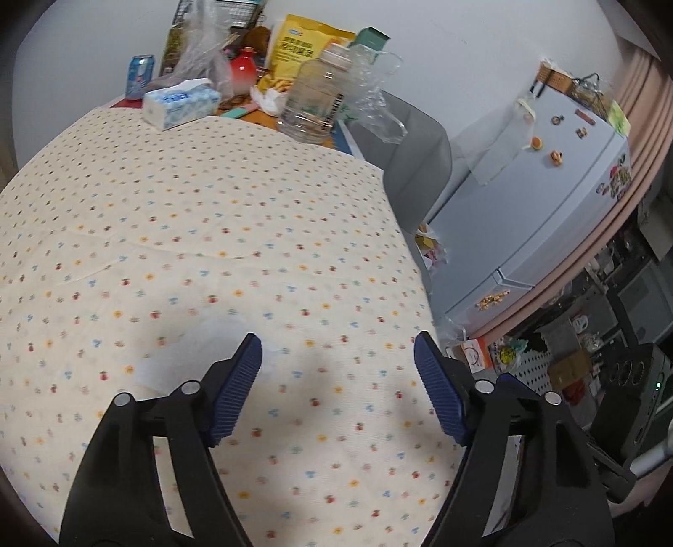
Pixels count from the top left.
Q1. Which is at less depth: the flat white tissue seen at (189, 362) or the fridge seen at (546, 201)?
A1. The flat white tissue.

Q2. Is the bench seen at (189, 219) in front of the tissue pack seen at (181, 103), as seen from the camera? Return a boolean.
A2. True

Q3. Estimate depth: the bottle seen at (313, 96).
A3. About 0.42 m.

Q4. Could you figure out which of the point at (287, 436) and the point at (433, 253) is farther away?
A4. The point at (433, 253).

Q5. Would you say the point at (480, 395) lies more than 0.03 m from where the camera is? Return a boolean.
A5. True

